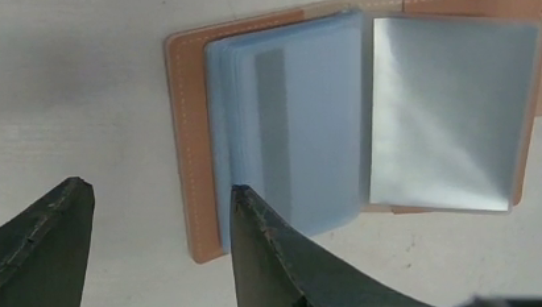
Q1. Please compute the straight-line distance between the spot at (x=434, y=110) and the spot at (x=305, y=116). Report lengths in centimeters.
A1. 5.9 centimeters

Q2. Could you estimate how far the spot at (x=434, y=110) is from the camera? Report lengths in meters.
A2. 0.258 meters

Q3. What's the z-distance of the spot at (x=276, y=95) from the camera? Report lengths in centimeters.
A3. 22.7 centimeters

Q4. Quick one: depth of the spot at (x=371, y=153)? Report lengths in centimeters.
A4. 26.7 centimeters

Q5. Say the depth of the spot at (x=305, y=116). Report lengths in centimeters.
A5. 23.7 centimeters

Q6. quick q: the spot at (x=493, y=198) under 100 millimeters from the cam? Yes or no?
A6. no

